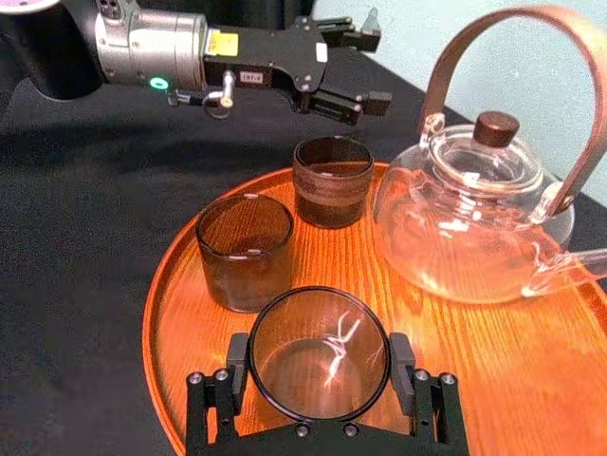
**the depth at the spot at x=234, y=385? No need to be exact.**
16 centimeters from the camera.

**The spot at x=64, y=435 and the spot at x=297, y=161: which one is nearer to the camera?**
the spot at x=64, y=435

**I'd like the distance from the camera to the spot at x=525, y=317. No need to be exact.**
Somewhere near 27 centimeters.

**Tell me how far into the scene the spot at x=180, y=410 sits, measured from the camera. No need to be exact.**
Approximately 21 centimeters.

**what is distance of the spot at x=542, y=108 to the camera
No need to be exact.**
Approximately 43 centimeters.

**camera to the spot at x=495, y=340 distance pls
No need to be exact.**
Roughly 26 centimeters.

